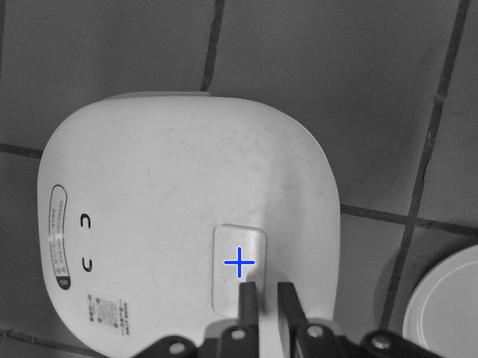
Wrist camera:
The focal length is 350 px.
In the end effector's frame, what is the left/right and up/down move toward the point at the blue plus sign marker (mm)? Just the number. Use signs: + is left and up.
13, 8

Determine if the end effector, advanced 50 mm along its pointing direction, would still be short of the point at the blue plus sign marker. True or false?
False

